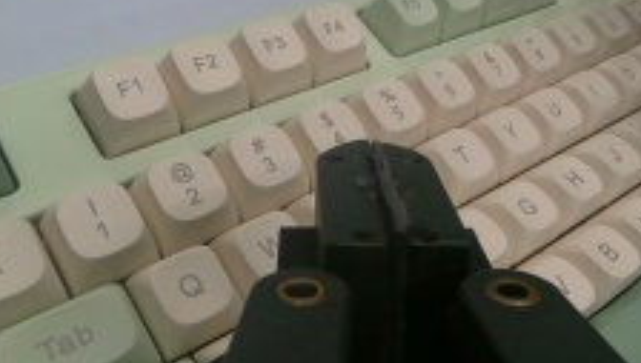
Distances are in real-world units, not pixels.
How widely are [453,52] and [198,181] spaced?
3.62 inches

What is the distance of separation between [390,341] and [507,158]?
9.1 cm

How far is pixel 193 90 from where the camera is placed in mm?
138

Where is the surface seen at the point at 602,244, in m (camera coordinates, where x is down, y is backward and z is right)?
(0.015, -0.148, 0.067)

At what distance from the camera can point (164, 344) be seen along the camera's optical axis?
0.11m

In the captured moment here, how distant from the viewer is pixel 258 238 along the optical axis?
0.12 m

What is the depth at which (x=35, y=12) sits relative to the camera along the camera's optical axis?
197 millimetres

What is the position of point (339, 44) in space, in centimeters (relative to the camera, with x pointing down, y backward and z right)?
(-3.5, -16.0, 0.5)

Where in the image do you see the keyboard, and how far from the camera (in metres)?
(170, 78), 0.141 metres

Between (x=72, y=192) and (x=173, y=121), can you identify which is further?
(x=173, y=121)

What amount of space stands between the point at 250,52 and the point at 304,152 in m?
0.03

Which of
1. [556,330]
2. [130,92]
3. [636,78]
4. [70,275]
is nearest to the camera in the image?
[556,330]

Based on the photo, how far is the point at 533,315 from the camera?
7.0cm

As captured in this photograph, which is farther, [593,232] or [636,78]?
[636,78]

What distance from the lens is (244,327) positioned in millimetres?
67

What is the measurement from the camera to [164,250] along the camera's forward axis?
0.12 meters

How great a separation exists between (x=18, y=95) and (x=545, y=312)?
0.12 m

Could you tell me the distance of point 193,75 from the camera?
14.0cm
